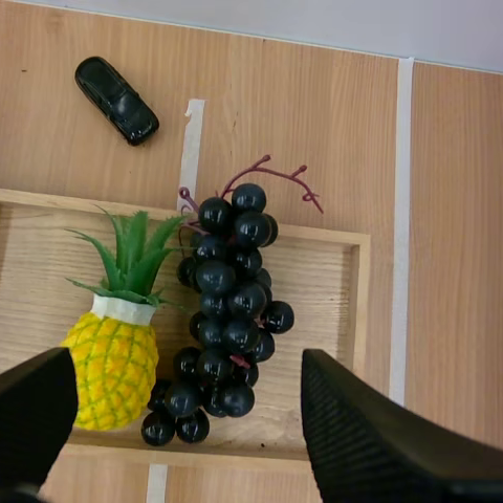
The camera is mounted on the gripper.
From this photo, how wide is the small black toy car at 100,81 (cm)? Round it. About 3 cm
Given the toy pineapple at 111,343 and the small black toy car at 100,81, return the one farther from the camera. The small black toy car
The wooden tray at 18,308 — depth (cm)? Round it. About 27 cm
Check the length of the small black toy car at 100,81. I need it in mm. About 68 mm
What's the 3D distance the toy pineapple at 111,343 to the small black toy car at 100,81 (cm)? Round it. About 18 cm
